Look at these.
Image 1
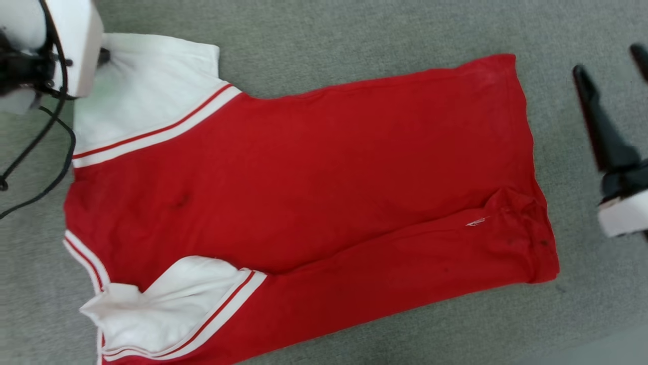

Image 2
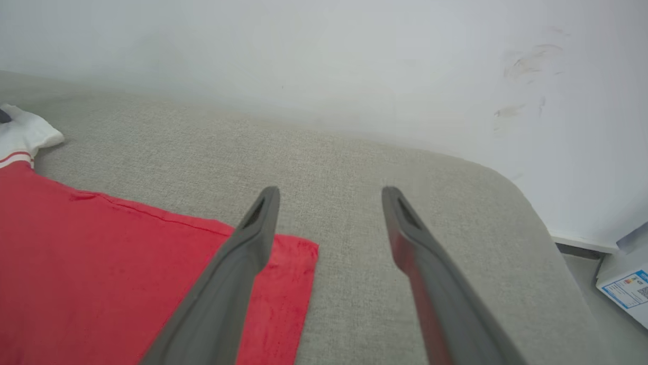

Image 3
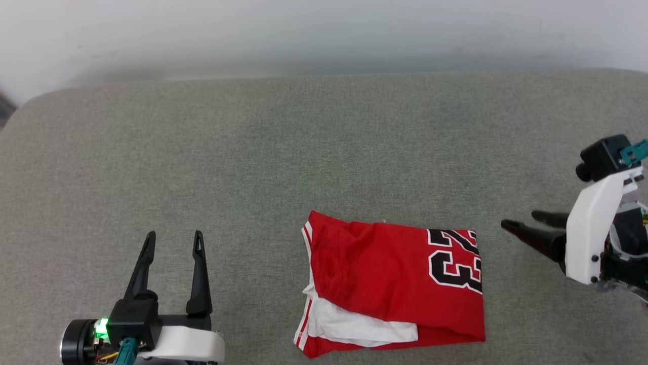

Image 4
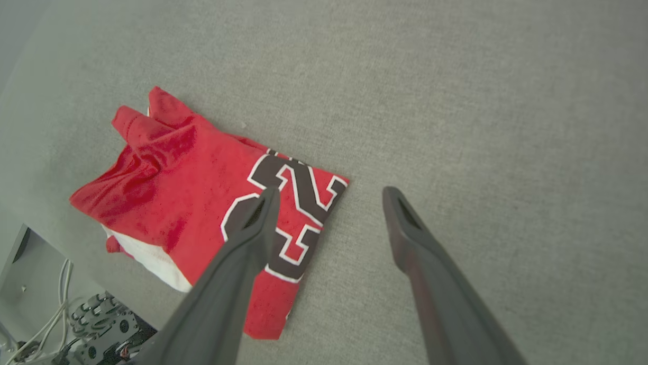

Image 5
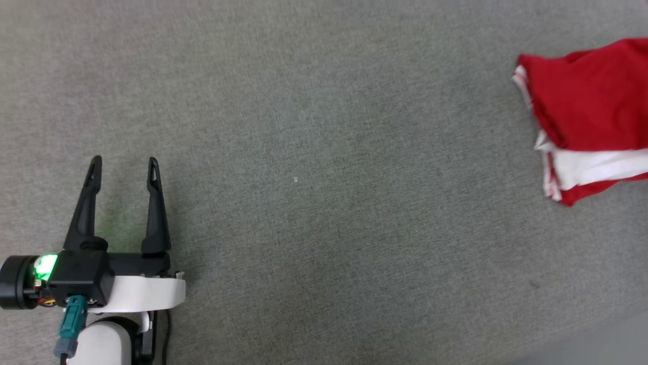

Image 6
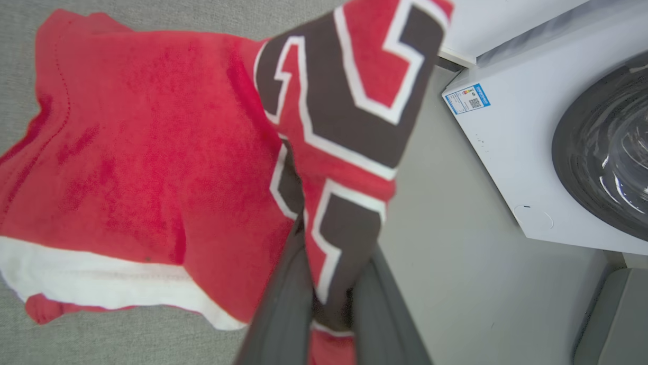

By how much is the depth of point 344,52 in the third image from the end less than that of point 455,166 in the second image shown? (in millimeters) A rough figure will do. 125 mm
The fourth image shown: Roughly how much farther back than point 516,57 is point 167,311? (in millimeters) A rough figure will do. 52 mm
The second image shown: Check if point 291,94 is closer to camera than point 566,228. yes
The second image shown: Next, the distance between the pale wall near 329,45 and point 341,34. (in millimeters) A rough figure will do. 27 mm
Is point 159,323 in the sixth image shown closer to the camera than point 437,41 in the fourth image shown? yes
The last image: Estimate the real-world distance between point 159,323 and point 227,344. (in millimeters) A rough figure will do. 49 mm
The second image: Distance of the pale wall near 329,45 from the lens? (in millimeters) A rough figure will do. 445 mm
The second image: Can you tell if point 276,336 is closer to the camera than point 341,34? yes
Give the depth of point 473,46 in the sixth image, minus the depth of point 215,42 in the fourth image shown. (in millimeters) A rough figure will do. 349 mm
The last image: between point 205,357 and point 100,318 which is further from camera point 205,357
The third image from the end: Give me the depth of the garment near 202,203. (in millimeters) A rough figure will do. 215 mm
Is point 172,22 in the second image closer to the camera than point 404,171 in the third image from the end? no
